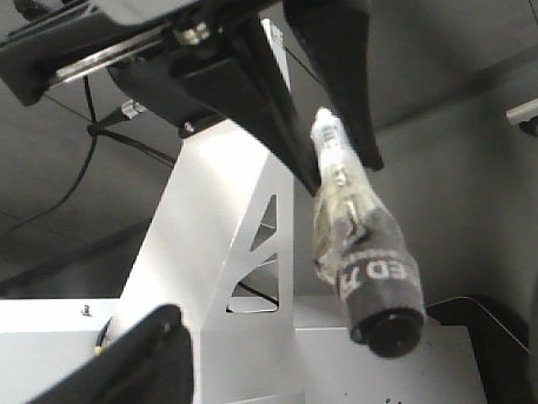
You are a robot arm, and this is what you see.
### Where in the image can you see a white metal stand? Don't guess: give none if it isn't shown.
(252, 256)

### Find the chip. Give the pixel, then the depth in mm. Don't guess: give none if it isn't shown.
none

